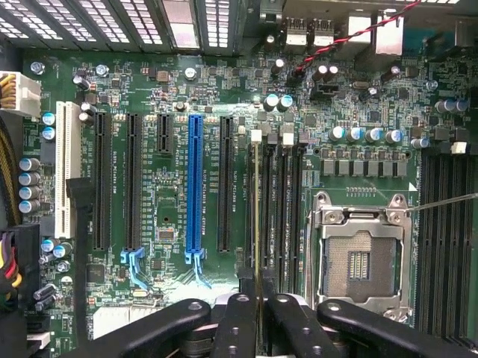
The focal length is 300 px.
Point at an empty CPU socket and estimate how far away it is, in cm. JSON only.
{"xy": [358, 257], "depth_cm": 20.7}
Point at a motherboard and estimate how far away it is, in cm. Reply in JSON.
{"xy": [172, 97], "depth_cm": 19.9}
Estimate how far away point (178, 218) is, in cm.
20.2
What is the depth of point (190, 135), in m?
0.190
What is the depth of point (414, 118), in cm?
20.8
